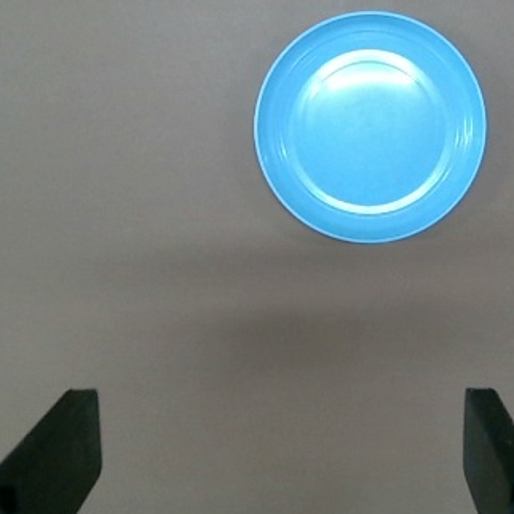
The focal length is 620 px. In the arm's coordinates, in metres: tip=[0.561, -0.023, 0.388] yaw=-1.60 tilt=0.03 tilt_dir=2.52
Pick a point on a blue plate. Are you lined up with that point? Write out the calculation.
Blue plate: at (369, 125)
Spot straight below the gripper: (319, 188)
Offset right in the picture ≈ 0.044 m
Offset up in the picture ≈ 0.054 m
Picture right, in the arm's axes = (cos(yaw), sin(yaw)) = (cos(-1.60), sin(-1.60)) = (-0.029, -1.000)
Picture up, in the arm's axes = (-sin(yaw), cos(yaw)) = (1.000, -0.029)
Move = offset right * picture right + offset up * picture up = 0.044 * (-0.029, -1.000) + 0.054 * (1.000, -0.029) = (0.053, -0.046) m
Goal = tip + move = (0.561, -0.023) + (0.053, -0.046) = (0.614, -0.069) m
Length of the move = sqrt(0.053^2 + (-0.046)^2) = 0.070 m
Lined up (within 0.02 m)? 0.070 >= 0.02, so no
